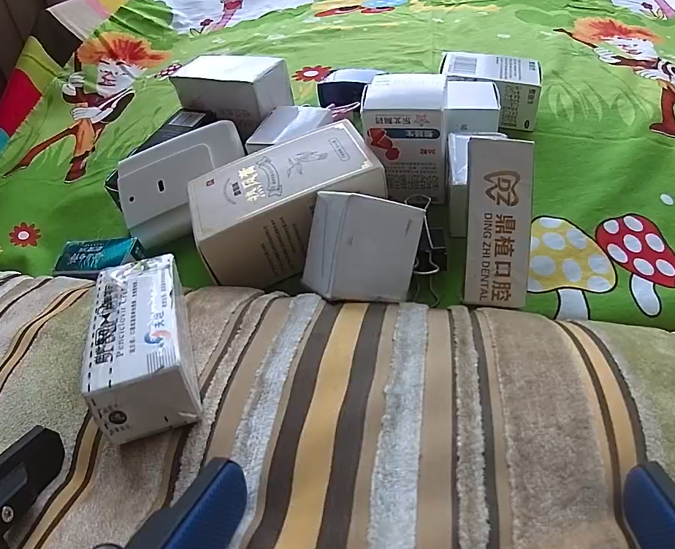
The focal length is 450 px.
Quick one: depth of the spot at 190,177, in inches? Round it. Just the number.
10
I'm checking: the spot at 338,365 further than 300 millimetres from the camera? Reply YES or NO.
NO.
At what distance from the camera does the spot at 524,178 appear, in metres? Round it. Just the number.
0.19
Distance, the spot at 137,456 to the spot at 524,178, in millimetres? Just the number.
190
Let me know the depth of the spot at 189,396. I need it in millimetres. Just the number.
125
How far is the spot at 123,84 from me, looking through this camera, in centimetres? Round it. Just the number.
48
